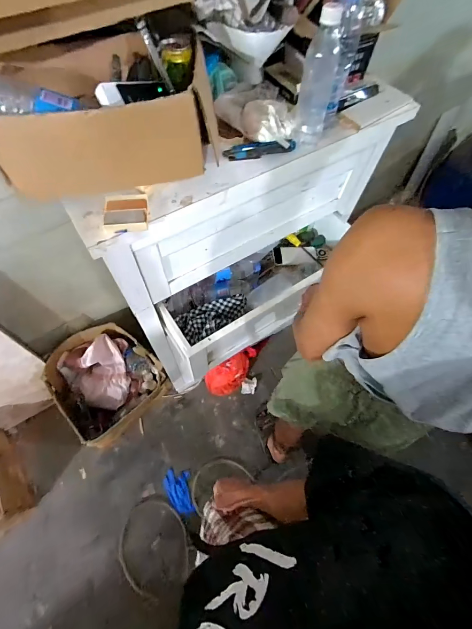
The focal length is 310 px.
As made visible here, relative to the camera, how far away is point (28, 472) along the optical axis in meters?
1.368

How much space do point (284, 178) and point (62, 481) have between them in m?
1.553

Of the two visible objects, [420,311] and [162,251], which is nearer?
[420,311]

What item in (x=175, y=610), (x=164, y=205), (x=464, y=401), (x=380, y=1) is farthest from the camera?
(x=175, y=610)

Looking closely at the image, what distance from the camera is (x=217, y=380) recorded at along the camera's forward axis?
1.574 m

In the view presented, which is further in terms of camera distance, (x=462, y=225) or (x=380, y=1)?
(x=380, y=1)

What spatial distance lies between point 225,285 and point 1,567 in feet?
4.698

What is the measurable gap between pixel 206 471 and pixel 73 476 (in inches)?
23.56

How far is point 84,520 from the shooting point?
51.19 inches

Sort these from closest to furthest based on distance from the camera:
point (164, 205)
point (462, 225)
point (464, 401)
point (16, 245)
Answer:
point (462, 225), point (464, 401), point (164, 205), point (16, 245)

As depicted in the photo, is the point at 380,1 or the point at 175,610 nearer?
the point at 380,1

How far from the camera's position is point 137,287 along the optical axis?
0.680m

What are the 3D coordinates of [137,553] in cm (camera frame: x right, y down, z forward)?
(-41.5, 99.9, 128.2)

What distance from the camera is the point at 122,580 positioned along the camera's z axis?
1238 mm

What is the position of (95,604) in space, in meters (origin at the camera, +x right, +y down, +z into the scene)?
(-0.549, 1.127, 1.196)

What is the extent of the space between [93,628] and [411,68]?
105.52 inches

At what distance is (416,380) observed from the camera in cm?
38.9

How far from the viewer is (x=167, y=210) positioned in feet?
1.711

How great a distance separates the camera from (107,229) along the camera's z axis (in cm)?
49.0

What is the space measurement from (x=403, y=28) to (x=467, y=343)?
182.9 centimetres

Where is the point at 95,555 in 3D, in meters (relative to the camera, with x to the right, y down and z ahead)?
(-0.577, 0.987, 1.257)

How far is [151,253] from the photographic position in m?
0.612

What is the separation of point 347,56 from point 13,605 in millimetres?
1979
